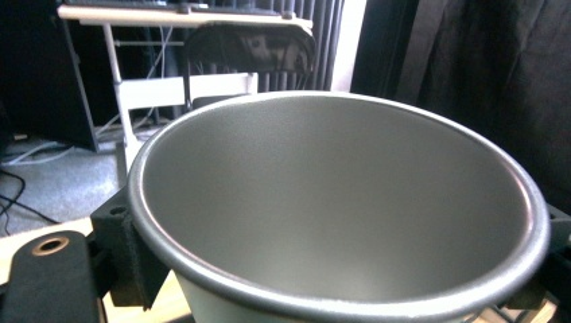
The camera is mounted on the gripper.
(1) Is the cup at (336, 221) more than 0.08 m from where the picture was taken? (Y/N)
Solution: Y
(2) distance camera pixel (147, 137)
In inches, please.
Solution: It's roughly 70.7 in from the lens.
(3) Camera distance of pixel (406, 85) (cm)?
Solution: About 135.8 cm.
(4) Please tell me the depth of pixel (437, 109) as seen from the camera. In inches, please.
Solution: 52.4 in.
